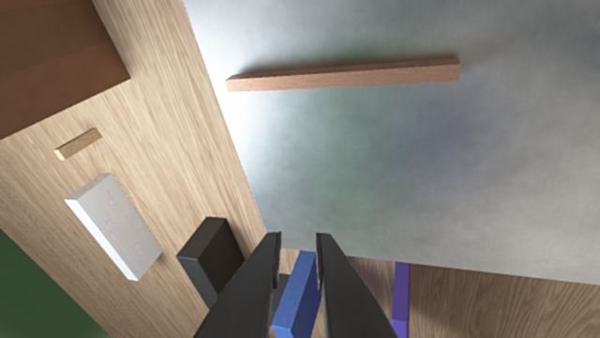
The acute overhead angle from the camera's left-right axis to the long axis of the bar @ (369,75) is 10°.
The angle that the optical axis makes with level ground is 50°.
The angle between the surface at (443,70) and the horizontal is 1°.
